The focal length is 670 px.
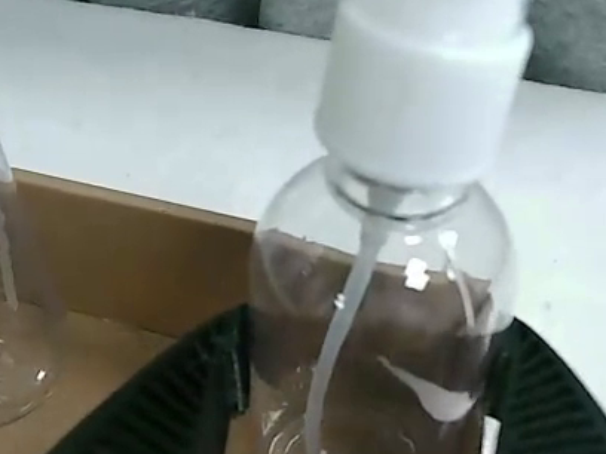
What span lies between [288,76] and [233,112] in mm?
39

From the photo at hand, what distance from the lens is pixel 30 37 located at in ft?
1.07

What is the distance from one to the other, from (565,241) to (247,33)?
0.619 ft

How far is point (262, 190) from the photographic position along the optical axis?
25.8cm

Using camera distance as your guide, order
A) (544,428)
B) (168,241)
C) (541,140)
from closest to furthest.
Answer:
(544,428) → (168,241) → (541,140)

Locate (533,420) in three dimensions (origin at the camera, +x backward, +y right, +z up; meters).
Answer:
(-0.101, 0.035, -0.030)

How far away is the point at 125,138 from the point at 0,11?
0.405ft

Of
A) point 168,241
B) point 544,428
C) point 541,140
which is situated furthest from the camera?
point 541,140

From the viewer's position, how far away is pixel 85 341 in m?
0.20

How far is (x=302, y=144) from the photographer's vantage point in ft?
0.93

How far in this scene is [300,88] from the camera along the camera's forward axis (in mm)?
312

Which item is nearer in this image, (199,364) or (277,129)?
(199,364)

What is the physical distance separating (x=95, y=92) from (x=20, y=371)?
149 millimetres

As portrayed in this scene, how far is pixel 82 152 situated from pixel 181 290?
107 mm

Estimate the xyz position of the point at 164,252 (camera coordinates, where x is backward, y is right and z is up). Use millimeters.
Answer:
(-182, -38, -7)

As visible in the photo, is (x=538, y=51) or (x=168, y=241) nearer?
(x=168, y=241)

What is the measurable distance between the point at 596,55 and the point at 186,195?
20.2cm

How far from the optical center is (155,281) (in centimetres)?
19.1

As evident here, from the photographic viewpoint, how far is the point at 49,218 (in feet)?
0.60

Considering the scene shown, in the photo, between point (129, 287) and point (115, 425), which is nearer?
point (115, 425)

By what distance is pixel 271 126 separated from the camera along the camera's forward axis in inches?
11.40

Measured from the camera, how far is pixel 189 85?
0.31 m

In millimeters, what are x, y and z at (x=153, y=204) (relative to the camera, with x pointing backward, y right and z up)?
(-174, -39, 6)
